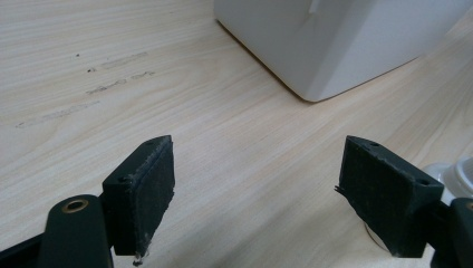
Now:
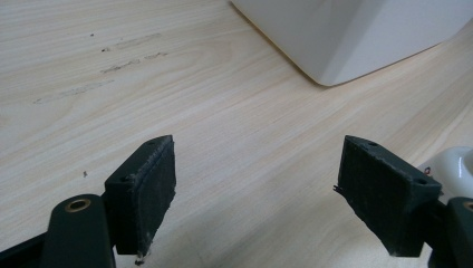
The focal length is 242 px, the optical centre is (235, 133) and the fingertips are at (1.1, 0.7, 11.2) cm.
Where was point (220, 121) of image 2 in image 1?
[208, 140]
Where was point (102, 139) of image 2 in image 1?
[87, 162]
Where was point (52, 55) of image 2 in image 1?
[36, 77]
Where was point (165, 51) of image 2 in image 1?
[152, 70]
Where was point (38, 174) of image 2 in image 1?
[19, 203]
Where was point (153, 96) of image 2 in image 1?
[140, 116]
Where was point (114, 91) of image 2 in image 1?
[100, 112]
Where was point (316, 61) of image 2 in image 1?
[301, 77]
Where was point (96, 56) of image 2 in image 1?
[82, 77]
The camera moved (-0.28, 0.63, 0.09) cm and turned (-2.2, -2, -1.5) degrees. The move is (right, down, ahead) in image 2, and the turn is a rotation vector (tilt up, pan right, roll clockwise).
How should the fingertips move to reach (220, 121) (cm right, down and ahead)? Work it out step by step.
In image 1: (208, 140)
Lens distortion: small
Corrected for the turn = (208, 140) rotated by (2.2, 2, 1.5) degrees = (216, 130)
Shift in y = 130 - 121 = 9 px, too small to triangulate
Depth by eye ≈ 16.4 cm
Right of the camera = (x - centre x) * depth / focal length = (220 - 235) * 16.4 / 242 = -1.0 cm
Down from the camera = (y - centre y) * depth / focal length = (121 - 133) * 16.4 / 242 = -0.8 cm
From the fingertips = (right, down, depth) - fingertips = (-1.0, -0.8, 16.4) - (1.1, 0.7, 11.2) = (-2.1, -1.5, 5.2) cm
Between the fingers? no
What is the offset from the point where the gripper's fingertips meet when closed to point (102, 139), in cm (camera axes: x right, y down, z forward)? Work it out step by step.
In image 1: (87, 162)
Lens distortion: small
Corrected for the turn = (87, 162) rotated by (2.2, 2, 1.5) degrees = (98, 148)
Shift in y = 148 - 139 = 9 px, too small to triangulate
Depth by eye ≈ 14.4 cm
Right of the camera = (x - centre x) * depth / focal length = (102 - 235) * 14.4 / 242 = -7.9 cm
Down from the camera = (y - centre y) * depth / focal length = (139 - 133) * 14.4 / 242 = 0.4 cm
From the fingertips = (right, down, depth) - fingertips = (-7.9, 0.4, 14.4) - (1.1, 0.7, 11.2) = (-9.0, -0.3, 3.2) cm
Between the fingers? no
